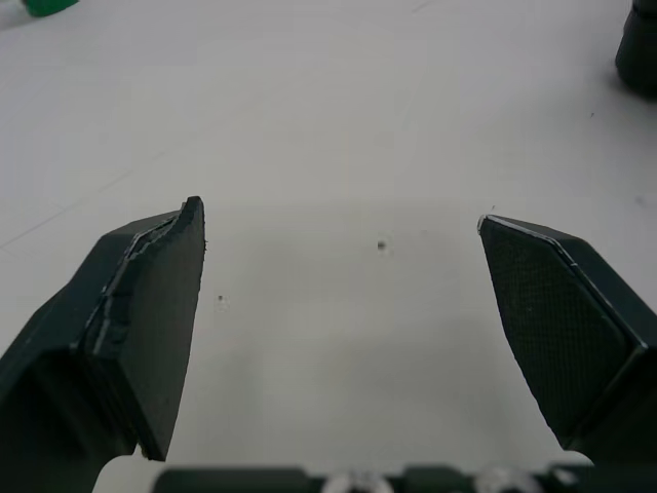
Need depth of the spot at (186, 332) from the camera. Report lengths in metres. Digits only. 0.080
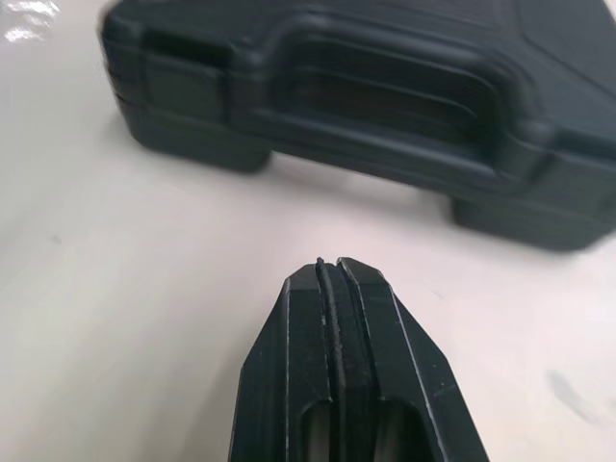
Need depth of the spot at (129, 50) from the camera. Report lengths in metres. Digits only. 0.135
